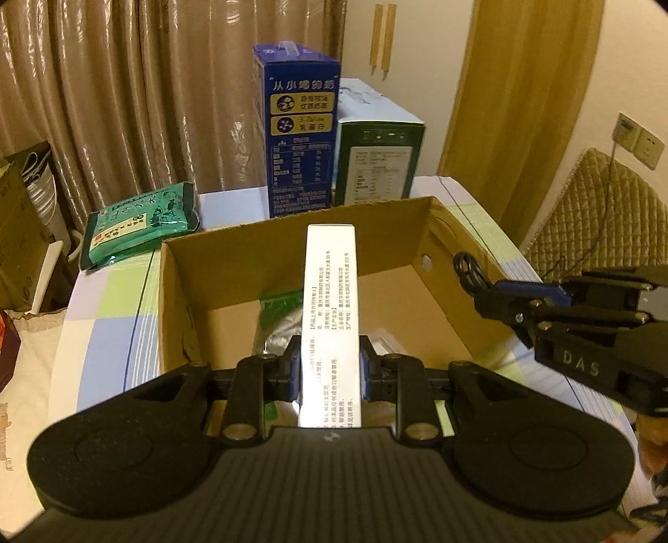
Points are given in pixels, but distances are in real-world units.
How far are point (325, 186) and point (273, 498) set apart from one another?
1.359 ft

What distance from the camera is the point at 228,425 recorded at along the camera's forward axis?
0.062 metres

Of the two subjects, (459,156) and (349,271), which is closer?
(349,271)

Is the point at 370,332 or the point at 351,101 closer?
the point at 370,332

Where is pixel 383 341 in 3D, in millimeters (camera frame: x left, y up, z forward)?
(-64, -92, 373)

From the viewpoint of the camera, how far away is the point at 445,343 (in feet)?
1.225

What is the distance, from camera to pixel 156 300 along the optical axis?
38.6cm

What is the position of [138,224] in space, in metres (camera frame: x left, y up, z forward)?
(0.303, 0.066, 0.420)

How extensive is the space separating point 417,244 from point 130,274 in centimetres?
43.8

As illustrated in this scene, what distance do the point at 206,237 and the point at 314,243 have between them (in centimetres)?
18.9

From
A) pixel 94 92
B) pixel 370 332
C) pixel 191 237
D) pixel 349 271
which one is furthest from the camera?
pixel 94 92

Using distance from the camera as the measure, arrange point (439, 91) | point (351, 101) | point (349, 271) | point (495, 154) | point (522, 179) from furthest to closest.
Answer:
1. point (522, 179)
2. point (495, 154)
3. point (439, 91)
4. point (351, 101)
5. point (349, 271)

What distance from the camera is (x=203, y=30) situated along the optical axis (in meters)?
0.891

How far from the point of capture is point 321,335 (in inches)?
5.15

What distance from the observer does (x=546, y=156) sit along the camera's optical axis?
72.6 cm

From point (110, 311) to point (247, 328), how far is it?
0.214m

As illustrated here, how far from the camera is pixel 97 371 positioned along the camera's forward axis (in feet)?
0.973

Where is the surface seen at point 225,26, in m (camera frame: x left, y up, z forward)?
(0.417, 0.941, 0.899)

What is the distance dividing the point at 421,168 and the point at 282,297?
0.542 m

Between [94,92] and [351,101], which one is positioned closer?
[351,101]

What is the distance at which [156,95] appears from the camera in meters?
0.950

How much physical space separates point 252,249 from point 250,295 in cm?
7.5

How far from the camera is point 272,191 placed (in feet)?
1.335
